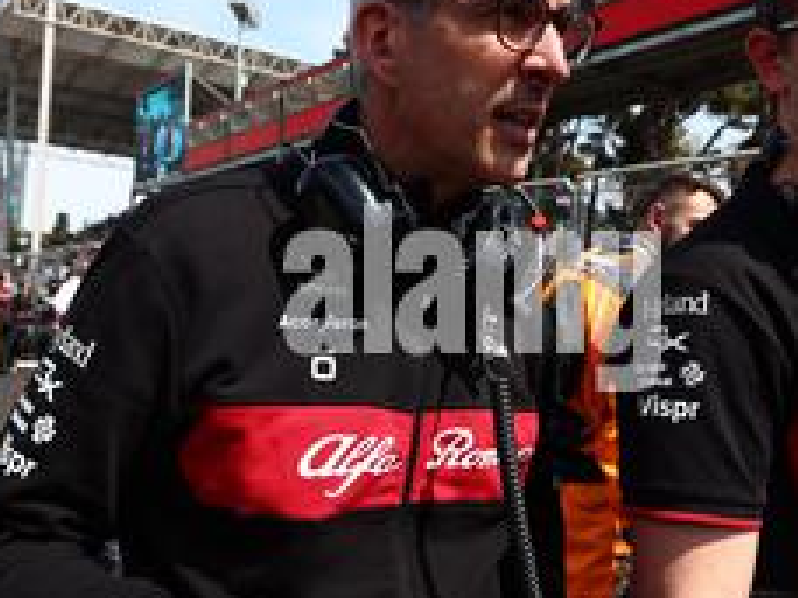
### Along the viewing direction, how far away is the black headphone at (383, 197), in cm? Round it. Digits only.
91

